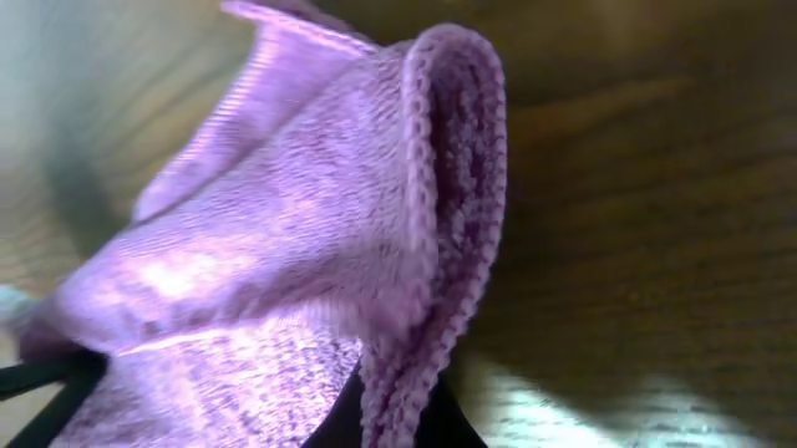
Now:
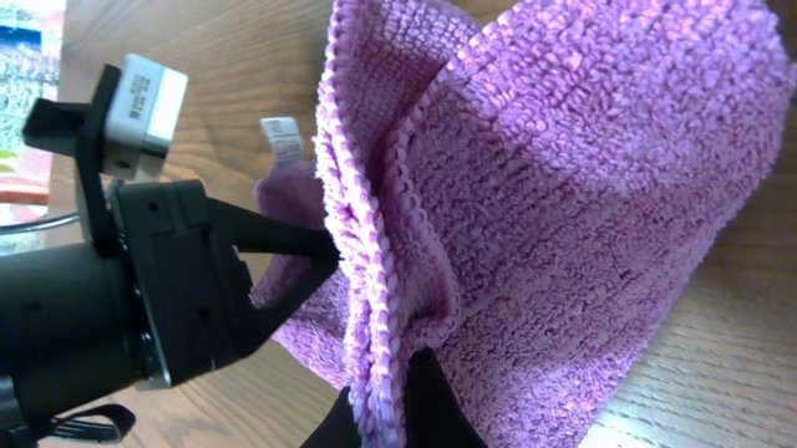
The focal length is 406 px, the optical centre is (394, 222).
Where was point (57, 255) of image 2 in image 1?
out of view
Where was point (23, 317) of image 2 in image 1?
out of view
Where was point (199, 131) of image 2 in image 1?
[20, 266]
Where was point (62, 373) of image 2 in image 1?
out of view
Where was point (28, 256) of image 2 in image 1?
out of view
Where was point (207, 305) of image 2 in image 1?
out of view
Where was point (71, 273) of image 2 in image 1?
out of view
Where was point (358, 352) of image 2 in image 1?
moved
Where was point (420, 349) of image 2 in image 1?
on the gripper
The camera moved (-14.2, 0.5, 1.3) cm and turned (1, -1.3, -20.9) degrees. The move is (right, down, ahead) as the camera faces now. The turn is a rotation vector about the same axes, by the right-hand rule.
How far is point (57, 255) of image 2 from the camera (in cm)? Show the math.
Same point in image 1: out of view, so can't triangulate
Depth ≈ 13.3 cm
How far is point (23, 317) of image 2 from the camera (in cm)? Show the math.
Same point in image 1: out of view, so can't triangulate
Depth ≈ 11.8 cm
